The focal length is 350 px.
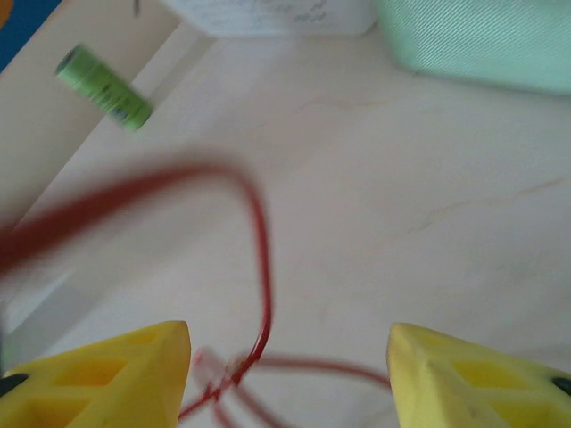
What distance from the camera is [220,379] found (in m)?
0.226

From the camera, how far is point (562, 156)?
0.589 feet

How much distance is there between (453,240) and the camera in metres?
0.190

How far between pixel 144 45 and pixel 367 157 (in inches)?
22.08

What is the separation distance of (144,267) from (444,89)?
0.289 m

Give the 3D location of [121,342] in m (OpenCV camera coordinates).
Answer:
(-0.036, 0.029, 0.078)

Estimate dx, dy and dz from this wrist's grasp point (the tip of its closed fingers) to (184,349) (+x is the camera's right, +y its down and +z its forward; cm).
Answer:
(-2.7, 0.2, -0.3)

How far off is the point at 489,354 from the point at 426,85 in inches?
8.71

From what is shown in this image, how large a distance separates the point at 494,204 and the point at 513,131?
4.8 centimetres

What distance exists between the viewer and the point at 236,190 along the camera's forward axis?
306 mm

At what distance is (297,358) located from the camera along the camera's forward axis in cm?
20.5

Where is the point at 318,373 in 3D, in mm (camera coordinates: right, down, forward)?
(20, 89, 195)

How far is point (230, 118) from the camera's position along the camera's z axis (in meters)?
0.365

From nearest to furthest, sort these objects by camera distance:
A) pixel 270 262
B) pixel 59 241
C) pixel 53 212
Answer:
pixel 270 262
pixel 59 241
pixel 53 212

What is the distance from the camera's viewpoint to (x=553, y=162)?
181 mm

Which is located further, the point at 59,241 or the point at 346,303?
the point at 59,241

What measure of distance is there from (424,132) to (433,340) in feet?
0.596

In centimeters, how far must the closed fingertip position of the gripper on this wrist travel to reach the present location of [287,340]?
12.8

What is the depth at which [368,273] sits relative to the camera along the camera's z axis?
0.679 feet

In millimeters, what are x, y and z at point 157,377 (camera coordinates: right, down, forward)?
(-27, 35, 74)

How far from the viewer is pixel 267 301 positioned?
0.235 metres

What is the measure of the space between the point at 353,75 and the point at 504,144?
0.140m

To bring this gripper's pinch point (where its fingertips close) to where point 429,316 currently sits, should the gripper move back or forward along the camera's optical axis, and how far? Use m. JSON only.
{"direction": "forward", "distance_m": 0.084}

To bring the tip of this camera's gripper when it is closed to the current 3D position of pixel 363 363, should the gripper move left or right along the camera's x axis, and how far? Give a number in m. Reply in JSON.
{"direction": "right", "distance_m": 0.041}

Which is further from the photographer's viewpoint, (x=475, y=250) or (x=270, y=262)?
(x=270, y=262)

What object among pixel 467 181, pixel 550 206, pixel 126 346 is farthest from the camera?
pixel 467 181

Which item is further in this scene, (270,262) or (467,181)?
(270,262)
